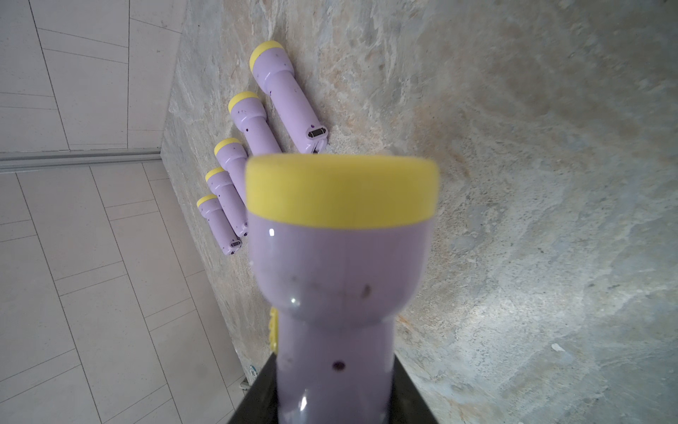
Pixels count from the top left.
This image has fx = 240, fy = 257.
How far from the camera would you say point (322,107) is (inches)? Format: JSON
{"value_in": 11.0}

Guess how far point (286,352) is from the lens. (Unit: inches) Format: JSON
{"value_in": 2.5}

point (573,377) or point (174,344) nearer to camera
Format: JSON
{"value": "point (573,377)"}

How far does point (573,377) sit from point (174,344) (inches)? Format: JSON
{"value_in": 32.7}

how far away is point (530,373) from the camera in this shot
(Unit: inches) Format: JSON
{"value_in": 7.7}

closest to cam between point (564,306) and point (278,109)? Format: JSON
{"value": "point (564,306)"}

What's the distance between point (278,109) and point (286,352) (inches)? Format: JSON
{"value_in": 10.7}

